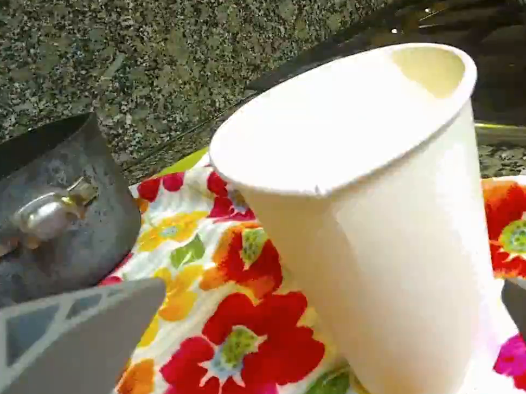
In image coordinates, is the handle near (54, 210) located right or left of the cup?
left
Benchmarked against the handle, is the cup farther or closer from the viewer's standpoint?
closer
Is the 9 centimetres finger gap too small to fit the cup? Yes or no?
no
